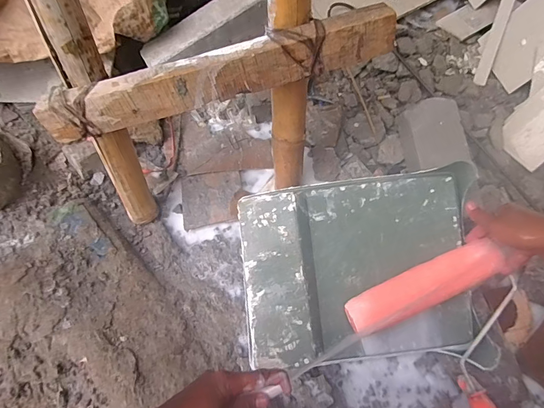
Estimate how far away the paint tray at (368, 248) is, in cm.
55.9
